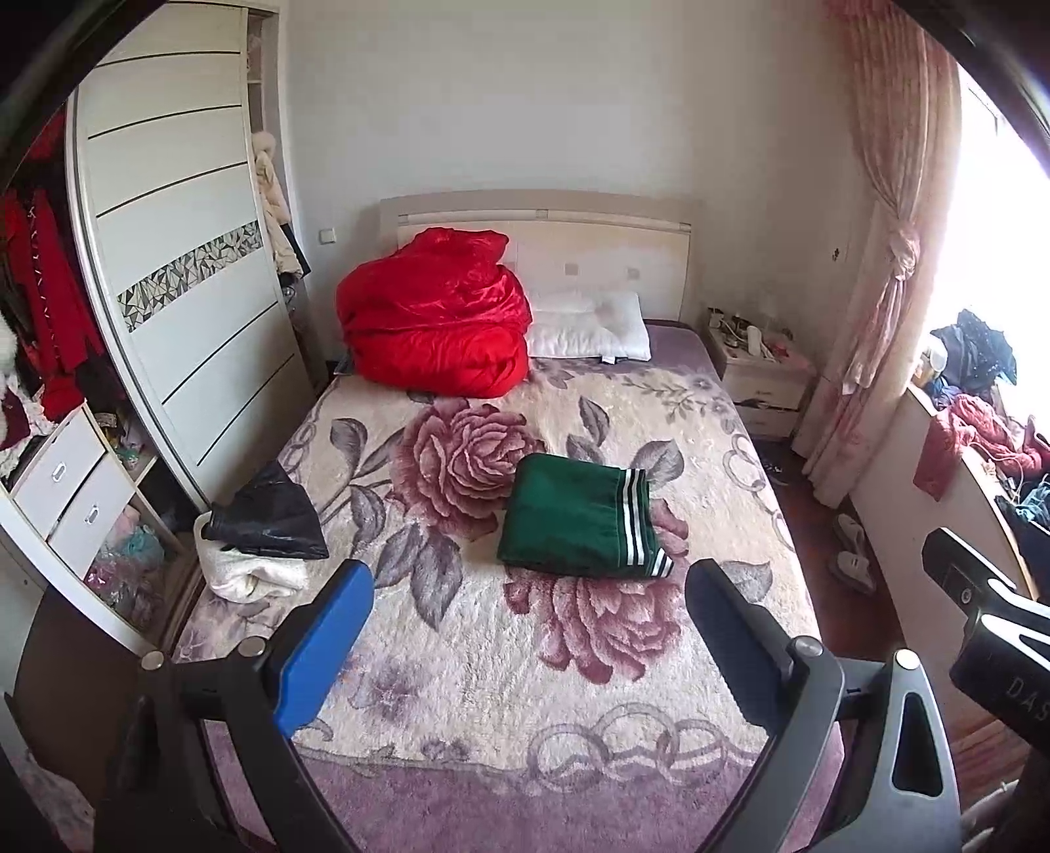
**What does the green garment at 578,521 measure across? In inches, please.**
13.8 in

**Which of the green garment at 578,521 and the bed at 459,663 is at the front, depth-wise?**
The bed

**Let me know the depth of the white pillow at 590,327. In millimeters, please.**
1422 mm

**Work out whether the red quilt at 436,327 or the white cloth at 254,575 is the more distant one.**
The red quilt

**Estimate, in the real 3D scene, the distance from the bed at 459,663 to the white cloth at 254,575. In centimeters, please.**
54.7 cm

